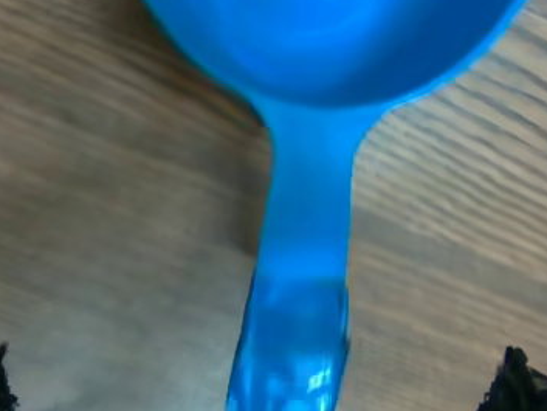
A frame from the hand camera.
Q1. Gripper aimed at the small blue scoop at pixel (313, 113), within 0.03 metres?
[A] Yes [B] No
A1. [B]

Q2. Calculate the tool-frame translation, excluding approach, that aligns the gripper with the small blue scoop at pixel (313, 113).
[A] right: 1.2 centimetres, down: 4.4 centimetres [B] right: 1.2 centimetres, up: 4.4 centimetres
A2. [B]

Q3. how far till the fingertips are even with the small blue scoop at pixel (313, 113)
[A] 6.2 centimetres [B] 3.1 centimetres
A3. [B]

